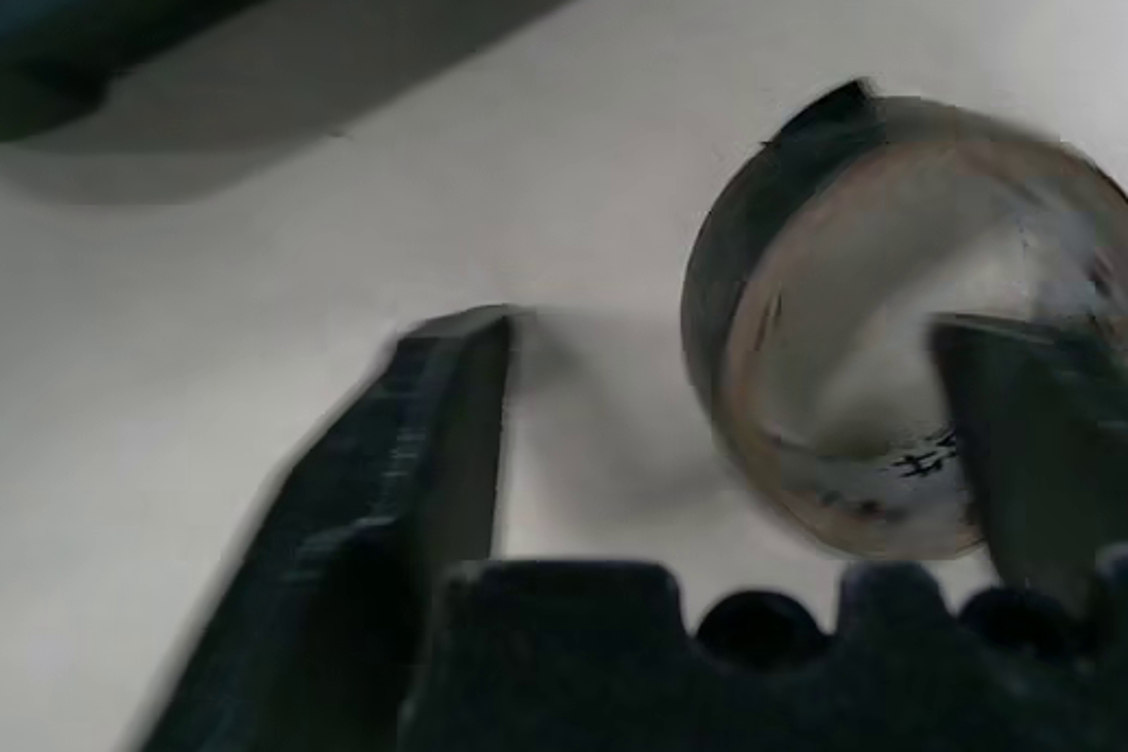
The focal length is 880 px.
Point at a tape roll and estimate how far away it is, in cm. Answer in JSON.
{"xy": [823, 328], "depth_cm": 11.4}
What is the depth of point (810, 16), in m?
0.108
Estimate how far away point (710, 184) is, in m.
0.108
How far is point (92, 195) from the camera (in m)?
0.102
